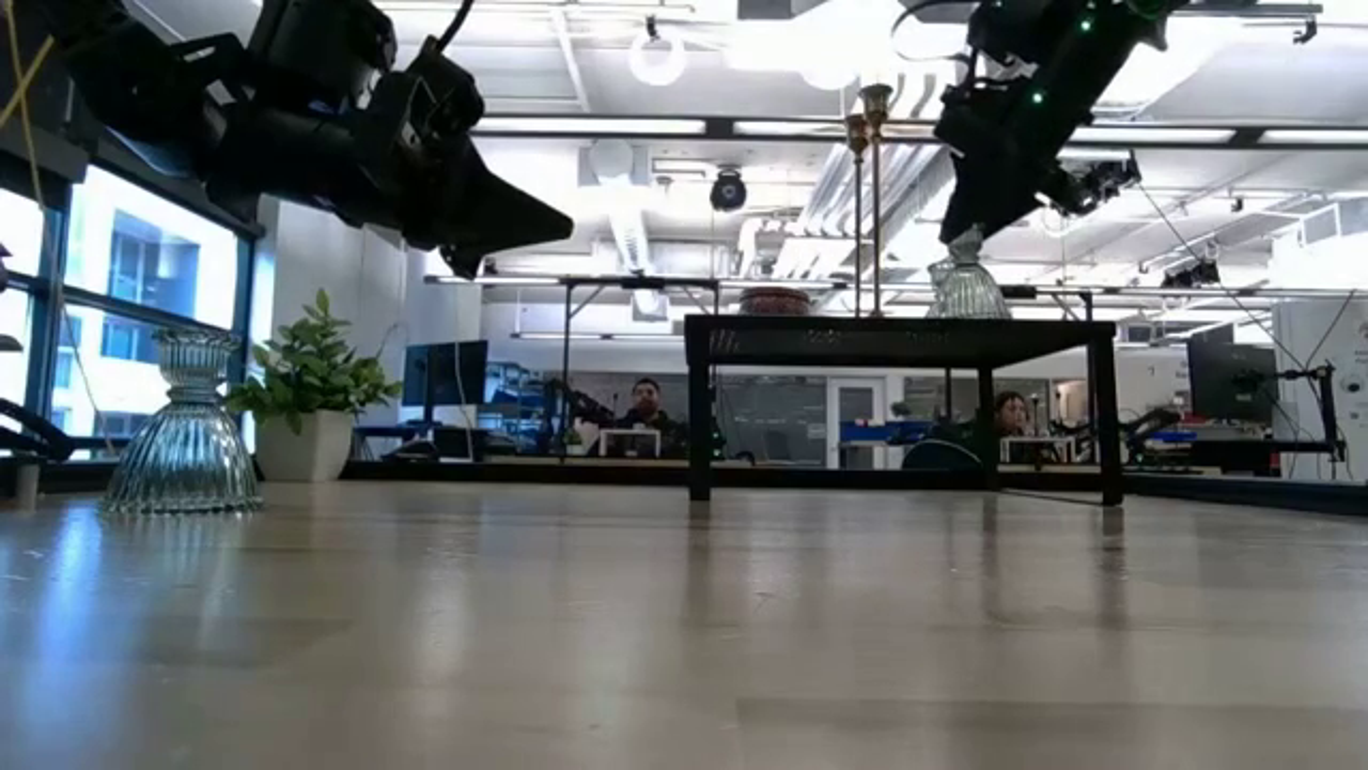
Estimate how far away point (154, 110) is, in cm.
38.6
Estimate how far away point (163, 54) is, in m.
0.39
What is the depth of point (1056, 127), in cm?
57.1
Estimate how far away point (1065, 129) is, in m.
0.57
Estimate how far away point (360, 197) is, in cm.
41.6
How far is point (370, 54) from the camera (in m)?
0.45
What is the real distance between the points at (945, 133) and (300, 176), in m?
0.47
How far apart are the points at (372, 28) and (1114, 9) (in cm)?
54.1
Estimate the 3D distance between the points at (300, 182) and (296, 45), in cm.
8.2
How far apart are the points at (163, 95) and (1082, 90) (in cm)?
63.5
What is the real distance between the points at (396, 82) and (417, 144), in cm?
3.4
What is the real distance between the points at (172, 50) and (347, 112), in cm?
9.3
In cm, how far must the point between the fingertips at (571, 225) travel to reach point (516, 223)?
3.5
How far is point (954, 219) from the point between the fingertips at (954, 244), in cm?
3.5
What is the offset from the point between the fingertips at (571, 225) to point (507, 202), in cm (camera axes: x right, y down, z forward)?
-3.7, -1.1, -1.3
